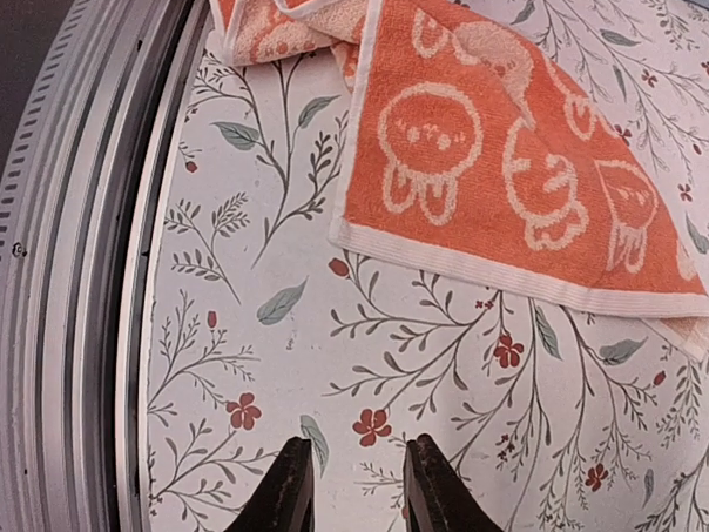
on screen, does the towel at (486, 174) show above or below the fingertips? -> In the 2D image, the towel at (486, 174) is above the fingertips.
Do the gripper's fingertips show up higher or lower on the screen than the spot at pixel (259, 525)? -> In the image, the gripper's fingertips appear higher than the spot at pixel (259, 525).
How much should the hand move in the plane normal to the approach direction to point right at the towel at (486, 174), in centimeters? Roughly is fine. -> To center the towel at (486, 174) on the tool axis, the gripper moves 6 cm to the right and 4 cm up.
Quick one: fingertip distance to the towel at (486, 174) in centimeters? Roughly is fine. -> The gap between the jaw tips and the towel is about 13 cm.
